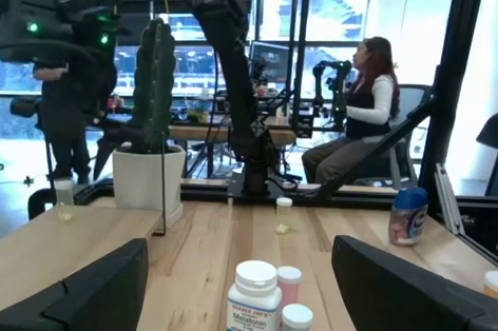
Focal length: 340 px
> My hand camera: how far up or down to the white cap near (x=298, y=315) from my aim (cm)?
Looks like 14.6 centimetres down.
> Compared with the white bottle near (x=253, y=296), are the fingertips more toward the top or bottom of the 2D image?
The fingertips are nearer the top of the 2D image than the white bottle near (x=253, y=296).
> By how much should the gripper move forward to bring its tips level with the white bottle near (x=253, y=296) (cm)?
About 16.7 centimetres along the axis.
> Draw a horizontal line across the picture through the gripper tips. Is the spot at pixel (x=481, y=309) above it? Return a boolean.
False.
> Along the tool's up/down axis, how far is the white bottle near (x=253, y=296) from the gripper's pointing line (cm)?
Roughly 14.2 centimetres down.
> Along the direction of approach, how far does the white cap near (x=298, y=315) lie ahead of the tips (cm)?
Around 14.6 centimetres to go.
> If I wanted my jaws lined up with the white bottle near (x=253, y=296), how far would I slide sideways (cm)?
3.1 centimetres to the right.
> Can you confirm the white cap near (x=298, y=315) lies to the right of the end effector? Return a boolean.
True
